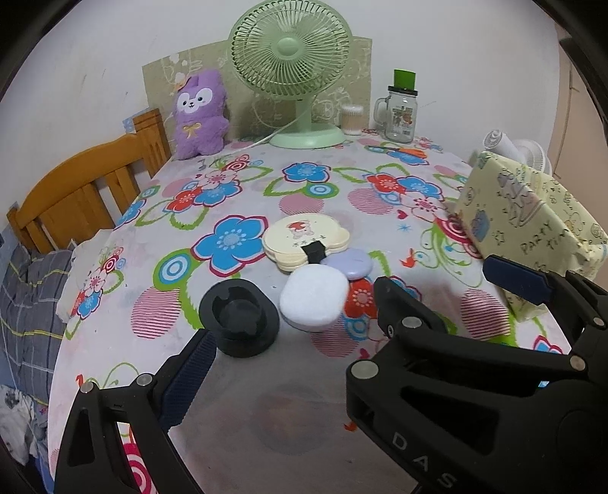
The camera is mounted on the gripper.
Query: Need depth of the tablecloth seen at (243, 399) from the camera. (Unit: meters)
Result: 0.126 meters
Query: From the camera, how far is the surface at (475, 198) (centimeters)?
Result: 19.7 centimeters
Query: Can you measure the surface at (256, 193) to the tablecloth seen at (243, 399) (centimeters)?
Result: 25.2 centimeters
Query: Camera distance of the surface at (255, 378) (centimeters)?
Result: 13.6 centimeters
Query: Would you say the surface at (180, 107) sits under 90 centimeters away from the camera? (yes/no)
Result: yes
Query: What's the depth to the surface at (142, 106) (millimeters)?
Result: 389 millimeters
